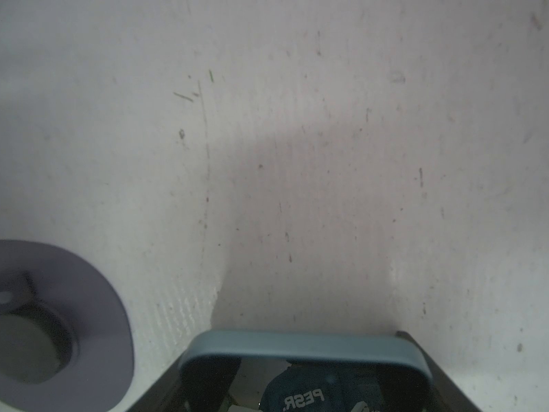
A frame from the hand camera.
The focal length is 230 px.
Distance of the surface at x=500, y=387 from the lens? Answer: ~3.3 inches
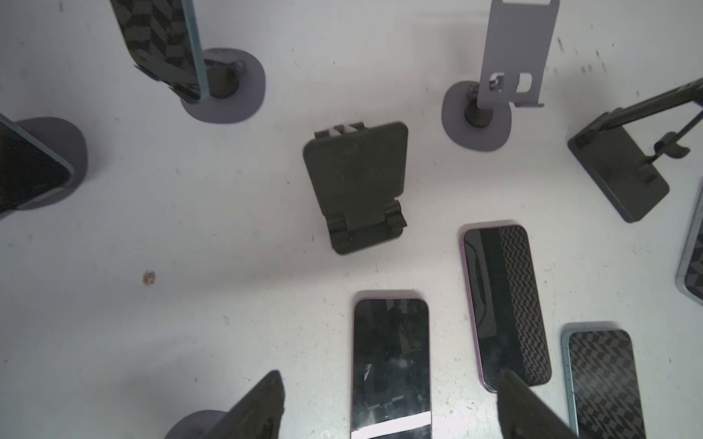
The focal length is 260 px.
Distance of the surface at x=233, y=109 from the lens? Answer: ~11.6 inches
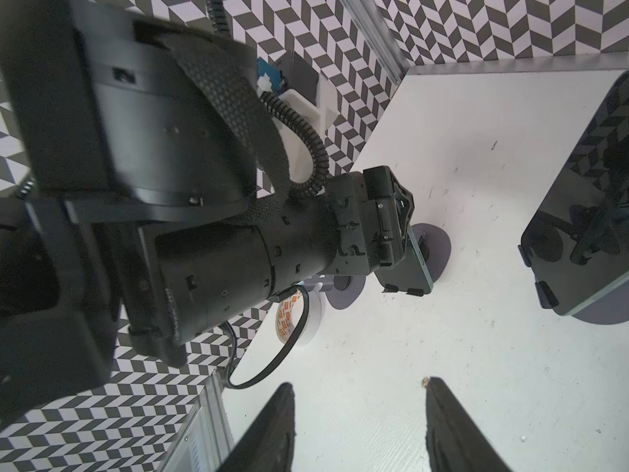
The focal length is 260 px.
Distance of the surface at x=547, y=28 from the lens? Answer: ~11.5 inches
